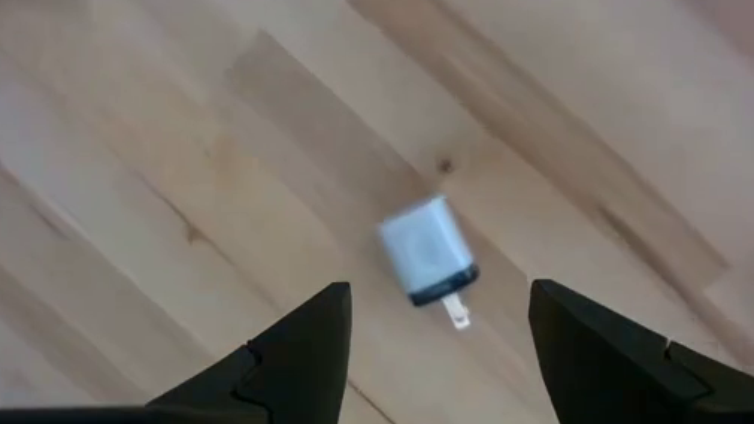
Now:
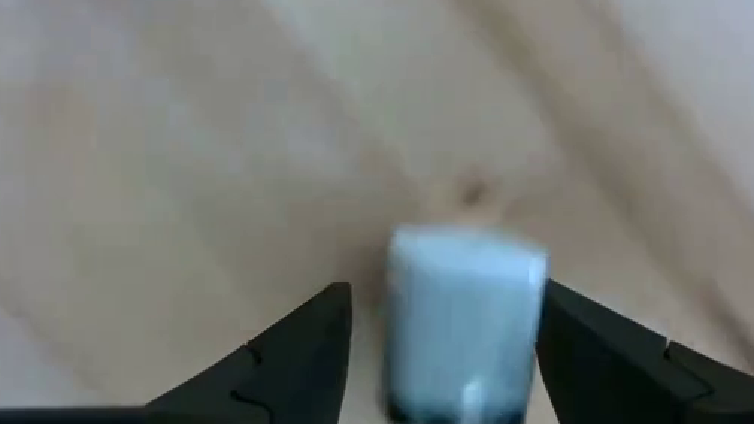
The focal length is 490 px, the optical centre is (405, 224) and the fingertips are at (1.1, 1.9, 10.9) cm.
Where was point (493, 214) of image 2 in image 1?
[459, 175]
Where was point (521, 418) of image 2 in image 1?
[477, 271]
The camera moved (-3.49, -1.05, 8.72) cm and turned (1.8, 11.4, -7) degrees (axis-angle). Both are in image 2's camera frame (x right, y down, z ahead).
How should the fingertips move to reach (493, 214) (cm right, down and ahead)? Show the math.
Same point in image 1: (459, 175)
Lens distortion: small
Corrected for the turn = (459, 175) rotated by (-1.8, -11.4, 7) degrees = (366, 192)
Disparity in x = 366 - 493 = -127 px
Pixels from centre = 366 - 405 = -39 px
Depth = (focal length * move right - pixels from centre * move ahead) / disparity = (490 * (-3.49) - (-39) * 8.72) / (-127) = (-1710.1 - (-340.08)) / (-127) = -1370.02 / (-127) = 10.8 cm
Right of the camera = (x - centre x) * depth / focal length = (493 - 405) * 10.8 / 490 = 1.9 cm
Down from the camera = (y - centre y) * depth / focal length = (214 - 224) * 10.8 / 490 = -0.2 cm
Offset = (right, down, depth) - fingertips = (1.9, -0.2, 10.8) - (1.1, 1.9, 10.9) = (0.8, -2.1, -0.1) cm
Between the fingers? no
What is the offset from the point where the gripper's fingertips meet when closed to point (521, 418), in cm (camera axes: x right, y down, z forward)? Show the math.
Same point in image 1: (477, 271)
Lens distortion: small
Corrected for the turn = (477, 271) rotated by (-1.8, -11.4, 7) degrees = (372, 289)
Disparity in x = 372 - 521 = -149 px
Pixels from centre = 372 - 405 = -33 px
Depth = (focal length * move right - pixels from centre * move ahead) / disparity = (490 * (-3.49) - (-33) * 8.72) / (-149) = (-1710.1 - (-287.76)) / (-149) = -1422.34 / (-149) = 9.5 cm
Right of the camera = (x - centre x) * depth / focal length = (521 - 405) * 9.5 / 490 = 2.2 cm
Down from the camera = (y - centre y) * depth / focal length = (418 - 224) * 9.5 / 490 = 3.8 cm
Offset = (right, down, depth) - fingertips = (2.2, 3.8, 9.5) - (1.1, 1.9, 10.9) = (1.1, 1.9, -1.4) cm
Between the fingers? maybe
